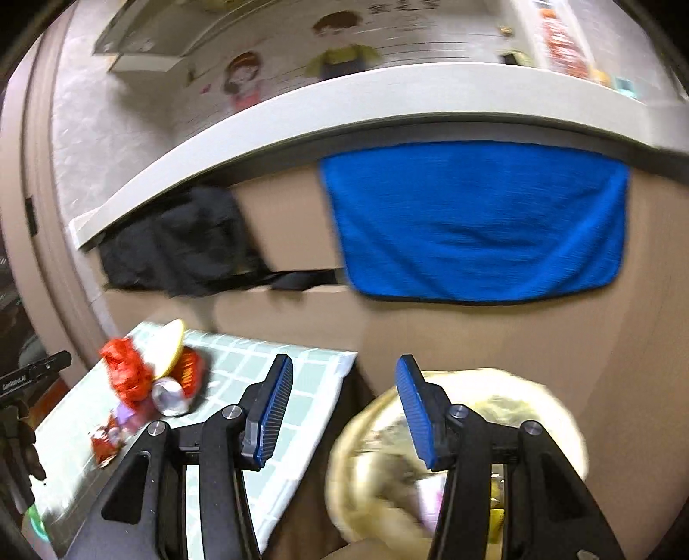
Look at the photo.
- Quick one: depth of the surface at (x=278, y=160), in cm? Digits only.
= 27.4
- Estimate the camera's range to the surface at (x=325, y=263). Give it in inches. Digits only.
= 12.6
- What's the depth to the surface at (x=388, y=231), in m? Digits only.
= 0.264
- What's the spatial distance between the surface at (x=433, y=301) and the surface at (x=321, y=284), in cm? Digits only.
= 14.6
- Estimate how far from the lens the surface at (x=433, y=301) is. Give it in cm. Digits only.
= 29.1
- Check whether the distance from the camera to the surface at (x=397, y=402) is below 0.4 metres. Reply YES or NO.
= YES
